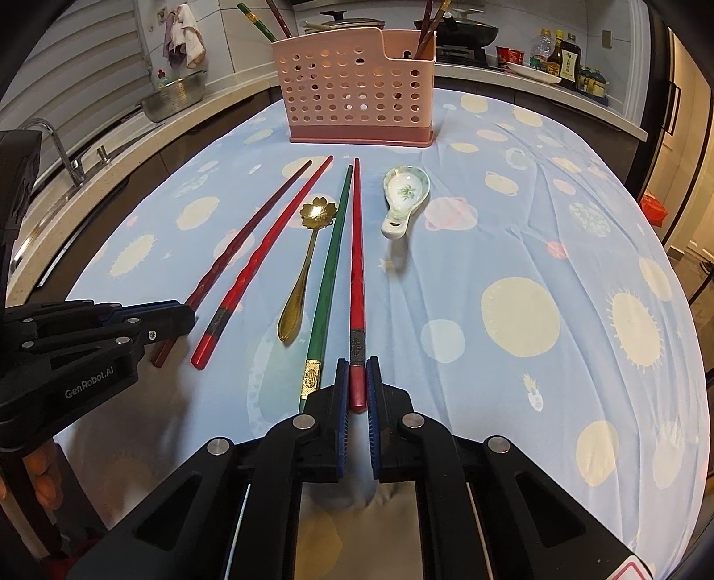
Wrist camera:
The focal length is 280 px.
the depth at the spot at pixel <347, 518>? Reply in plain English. Looking through the camera, the spot at pixel <347, 518> is about 0.09 m away.
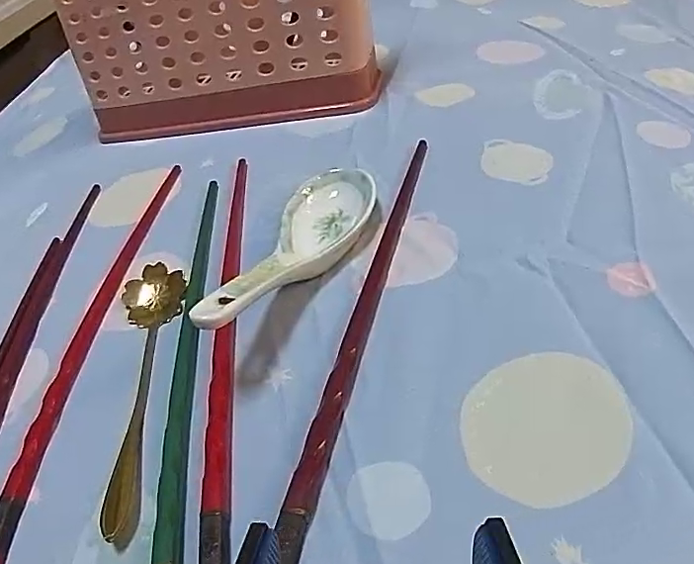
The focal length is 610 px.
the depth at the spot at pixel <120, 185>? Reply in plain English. Looking through the camera, the spot at pixel <120, 185> is about 0.33 m away.
